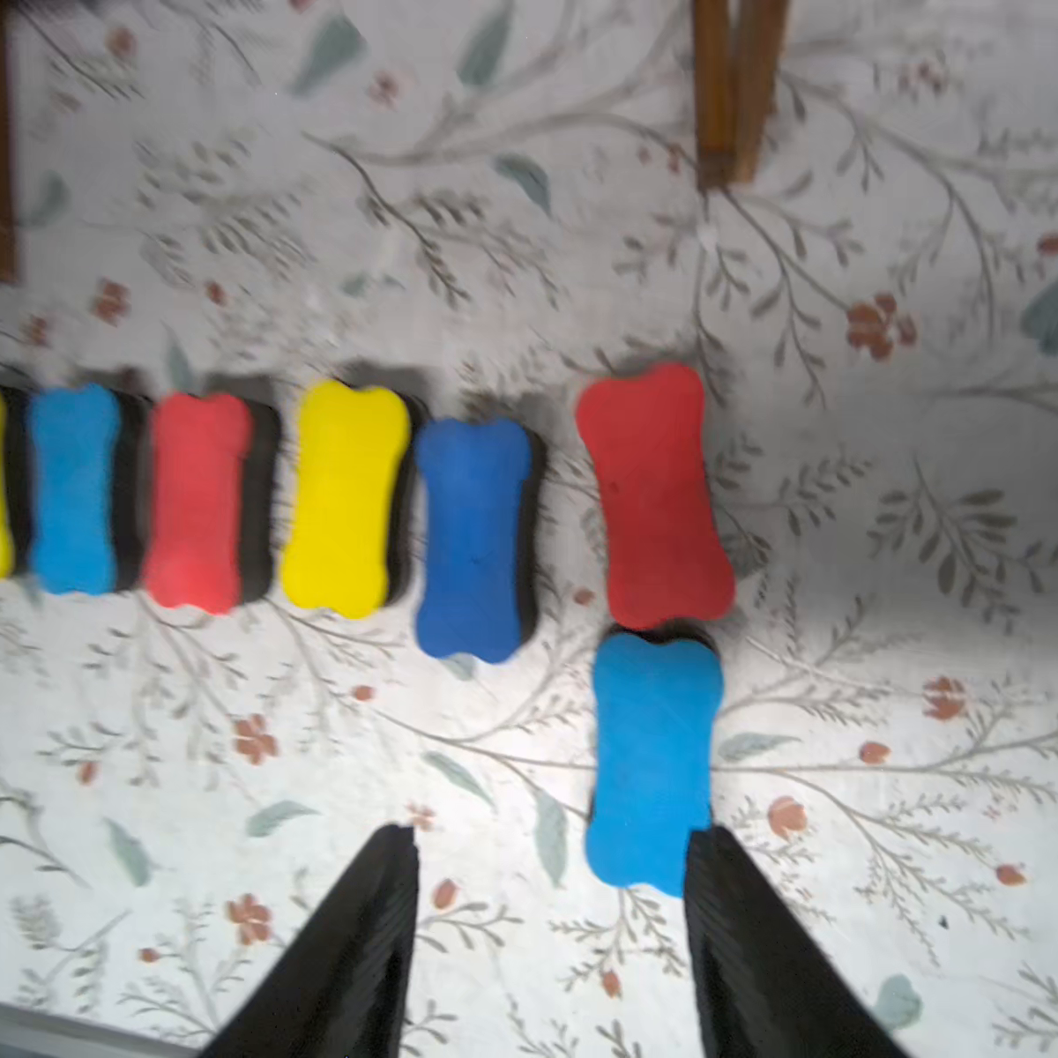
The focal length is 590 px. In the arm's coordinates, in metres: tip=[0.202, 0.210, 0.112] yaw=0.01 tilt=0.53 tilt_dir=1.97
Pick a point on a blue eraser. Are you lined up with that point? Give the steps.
Blue eraser: pixel (656, 681)
Going straight down, the gripper lands at: (621, 708)
Offset right in the image ~ 0.010 m
Offset up in the image ~ 0.009 m
Image right, in the arm's axes = (cos(yaw), sin(yaw)) = (cos(0.01), sin(0.01)) = (1.000, 0.010)
Image up, in the arm's axes = (-sin(yaw), cos(yaw)) = (-0.010, 1.000)
Move = offset right * image right + offset up * image up = 0.010 * (1.000, 0.010) + 0.009 * (-0.010, 1.000) = (0.010, 0.009) m
Target = tip + move = (0.202, 0.210) + (0.010, 0.009) = (0.212, 0.219) m
Distance to move = sqrt(0.010**2 + 0.009**2) = 0.013 m
Lined up (within 0.02 m)? 0.013 < 0.02, so yes
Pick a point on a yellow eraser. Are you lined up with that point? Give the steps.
Yellow eraser: pixel (356, 424)
Going straight down, the gripper lands at: (621, 708)
Offset right in the image ~ -0.085 m
Offset up in the image ~ 0.082 m
Image right, in the arm's axes = (cos(yaw), sin(yaw)) = (cos(0.01), sin(0.01)) = (1.000, 0.010)
Image up, in the arm's axes = (-sin(yaw), cos(yaw)) = (-0.010, 1.000)
Move = offset right * image right + offset up * image up = -0.085 * (1.000, 0.010) + 0.082 * (-0.010, 1.000) = (-0.086, 0.081) m
Target = tip + move = (0.202, 0.210) + (-0.086, 0.081) = (0.116, 0.291) m
Distance to move = sqrt((-0.086)**2 + 0.081**2) = 0.118 m
Lined up (within 0.02 m)? 0.118 >= 0.02, so no
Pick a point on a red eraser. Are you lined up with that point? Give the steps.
Red eraser: pixel (638, 416)
Going straight down, the gripper lands at: (621, 708)
Offset right in the image ~ 0.005 m
Offset up in the image ~ 0.081 m
Image right, in the arm's axes = (cos(yaw), sin(yaw)) = (cos(0.01), sin(0.01)) = (1.000, 0.010)
Image up, in the arm's axes = (-sin(yaw), cos(yaw)) = (-0.010, 1.000)
Move = offset right * image right + offset up * image up = 0.005 * (1.000, 0.010) + 0.081 * (-0.010, 1.000) = (0.004, 0.081) m
Target = tip + move = (0.202, 0.210) + (0.004, 0.081) = (0.206, 0.291) m
Distance to move = sqrt(0.004**2 + 0.081**2) = 0.081 m
Lined up (within 0.02 m)? 0.081 >= 0.02, so no
